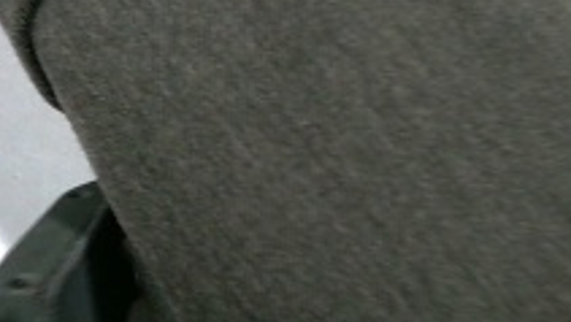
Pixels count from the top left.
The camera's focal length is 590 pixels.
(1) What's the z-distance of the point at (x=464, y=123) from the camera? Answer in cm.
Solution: 6.8 centimetres
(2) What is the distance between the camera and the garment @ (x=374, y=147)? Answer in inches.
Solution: 2.7 inches
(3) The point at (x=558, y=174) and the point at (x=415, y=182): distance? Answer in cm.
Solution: 1.6 centimetres
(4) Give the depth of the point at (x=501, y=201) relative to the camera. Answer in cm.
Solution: 6.7 centimetres
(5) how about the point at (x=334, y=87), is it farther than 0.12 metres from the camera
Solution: no
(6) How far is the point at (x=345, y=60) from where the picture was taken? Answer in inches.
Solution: 2.7 inches
